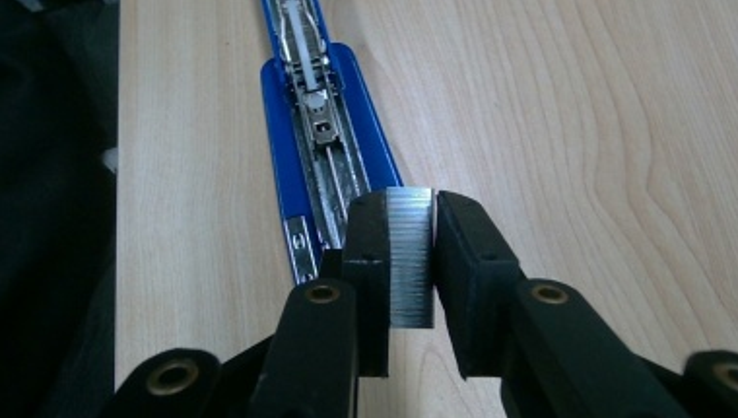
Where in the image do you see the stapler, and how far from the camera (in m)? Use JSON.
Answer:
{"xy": [319, 113], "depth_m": 0.177}

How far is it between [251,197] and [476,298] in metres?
0.149

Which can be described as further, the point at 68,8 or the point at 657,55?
the point at 68,8

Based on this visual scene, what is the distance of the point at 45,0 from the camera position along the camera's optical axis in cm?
43.8

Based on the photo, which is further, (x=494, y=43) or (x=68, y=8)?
(x=68, y=8)

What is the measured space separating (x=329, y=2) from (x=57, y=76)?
19.7 cm

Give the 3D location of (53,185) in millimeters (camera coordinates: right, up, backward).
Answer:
(-186, 14, -250)

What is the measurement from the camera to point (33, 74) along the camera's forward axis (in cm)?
25.9

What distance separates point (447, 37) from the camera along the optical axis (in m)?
0.222

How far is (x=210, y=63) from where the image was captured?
0.726 feet

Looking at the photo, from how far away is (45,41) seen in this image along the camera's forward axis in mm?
287

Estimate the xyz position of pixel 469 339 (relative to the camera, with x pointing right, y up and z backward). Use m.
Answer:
(0.018, -0.023, -0.075)

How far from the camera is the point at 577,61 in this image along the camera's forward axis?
0.216 meters

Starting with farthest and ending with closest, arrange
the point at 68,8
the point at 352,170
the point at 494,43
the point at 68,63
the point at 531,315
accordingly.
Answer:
the point at 68,8
the point at 68,63
the point at 494,43
the point at 352,170
the point at 531,315

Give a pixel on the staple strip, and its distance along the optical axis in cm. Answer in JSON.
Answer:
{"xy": [408, 259], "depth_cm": 9.5}

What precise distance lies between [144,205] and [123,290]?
40 mm

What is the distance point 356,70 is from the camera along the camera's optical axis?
20.5cm

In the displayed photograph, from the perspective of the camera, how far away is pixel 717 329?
179mm

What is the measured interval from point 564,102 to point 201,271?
7.62 inches
